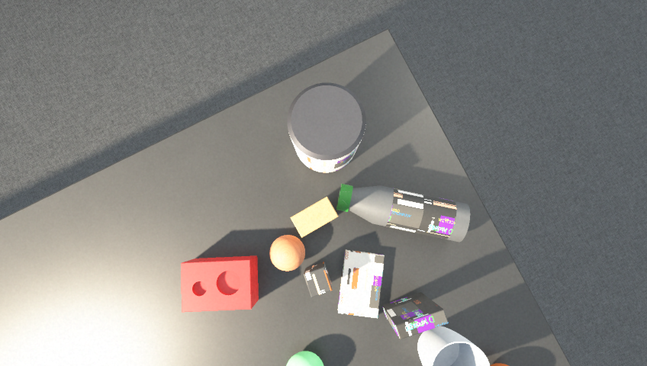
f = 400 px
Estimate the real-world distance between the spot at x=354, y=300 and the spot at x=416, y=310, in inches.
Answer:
3.0
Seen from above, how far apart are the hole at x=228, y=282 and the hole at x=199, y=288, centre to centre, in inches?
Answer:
1.2
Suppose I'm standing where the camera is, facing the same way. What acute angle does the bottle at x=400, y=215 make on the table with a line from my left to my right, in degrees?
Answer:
12
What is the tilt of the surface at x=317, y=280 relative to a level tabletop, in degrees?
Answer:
0
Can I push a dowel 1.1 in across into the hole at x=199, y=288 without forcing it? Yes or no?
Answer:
no
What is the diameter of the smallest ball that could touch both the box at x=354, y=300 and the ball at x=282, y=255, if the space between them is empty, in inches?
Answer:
1.8
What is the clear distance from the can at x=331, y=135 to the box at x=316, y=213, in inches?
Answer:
1.3
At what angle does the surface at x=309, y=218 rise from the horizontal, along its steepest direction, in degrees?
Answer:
0
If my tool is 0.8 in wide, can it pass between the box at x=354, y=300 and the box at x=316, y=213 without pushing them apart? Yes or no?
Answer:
yes
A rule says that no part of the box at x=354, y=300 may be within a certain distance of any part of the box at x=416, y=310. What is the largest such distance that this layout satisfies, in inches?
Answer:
0.2
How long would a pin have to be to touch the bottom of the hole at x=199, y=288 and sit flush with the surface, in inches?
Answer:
0.3
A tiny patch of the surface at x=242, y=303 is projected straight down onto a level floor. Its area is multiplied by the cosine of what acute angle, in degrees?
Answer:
0
